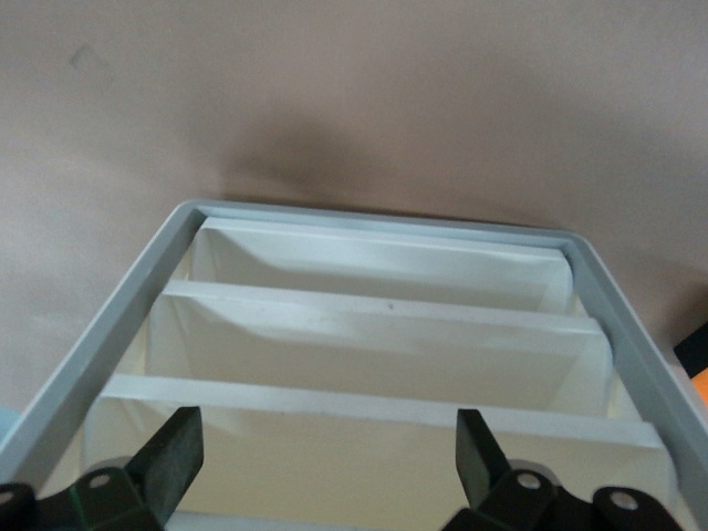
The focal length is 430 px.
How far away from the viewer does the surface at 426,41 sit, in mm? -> 237 mm.
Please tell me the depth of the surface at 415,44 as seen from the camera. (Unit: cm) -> 23.9 cm.
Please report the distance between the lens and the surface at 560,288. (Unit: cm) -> 29.0 cm.
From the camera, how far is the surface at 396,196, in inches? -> 11.7 in.
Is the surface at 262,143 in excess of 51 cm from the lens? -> No.
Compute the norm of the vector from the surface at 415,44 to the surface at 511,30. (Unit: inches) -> 2.0 in.
